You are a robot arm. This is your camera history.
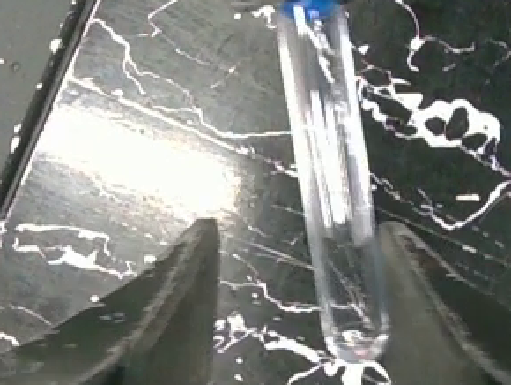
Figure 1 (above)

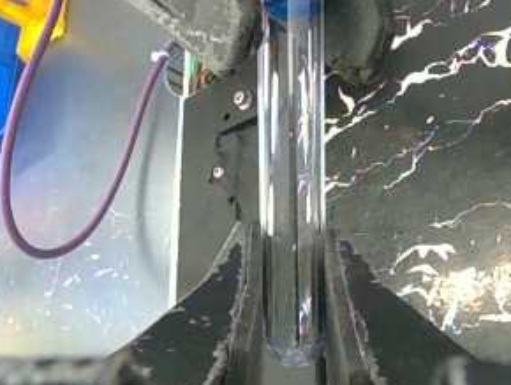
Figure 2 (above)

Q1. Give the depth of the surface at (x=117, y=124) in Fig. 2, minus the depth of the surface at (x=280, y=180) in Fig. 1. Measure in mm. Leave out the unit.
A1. 293

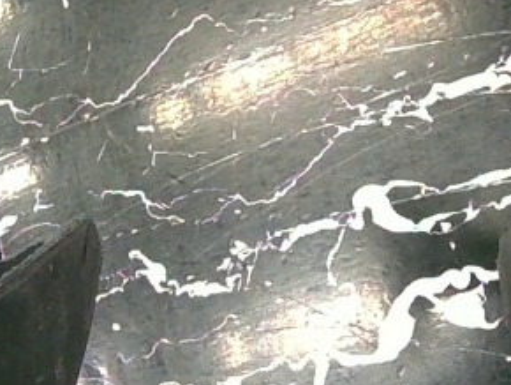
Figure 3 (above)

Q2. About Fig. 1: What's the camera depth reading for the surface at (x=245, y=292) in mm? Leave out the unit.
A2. 334

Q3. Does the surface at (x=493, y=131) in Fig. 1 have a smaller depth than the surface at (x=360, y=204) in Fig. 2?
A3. yes

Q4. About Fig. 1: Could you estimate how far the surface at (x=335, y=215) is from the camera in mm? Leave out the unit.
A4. 130

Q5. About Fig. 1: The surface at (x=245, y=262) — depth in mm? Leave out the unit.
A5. 333

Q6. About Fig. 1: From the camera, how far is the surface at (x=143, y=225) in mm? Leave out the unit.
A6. 335

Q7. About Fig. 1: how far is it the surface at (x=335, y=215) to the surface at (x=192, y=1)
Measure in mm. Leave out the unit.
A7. 224

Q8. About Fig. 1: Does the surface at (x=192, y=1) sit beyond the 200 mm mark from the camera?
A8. yes

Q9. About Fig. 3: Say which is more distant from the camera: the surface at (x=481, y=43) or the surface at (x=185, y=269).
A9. surface at (x=185, y=269)

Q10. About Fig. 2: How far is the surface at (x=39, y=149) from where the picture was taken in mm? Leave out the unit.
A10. 717

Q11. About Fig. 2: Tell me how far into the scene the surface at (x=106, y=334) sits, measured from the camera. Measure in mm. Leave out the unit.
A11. 537

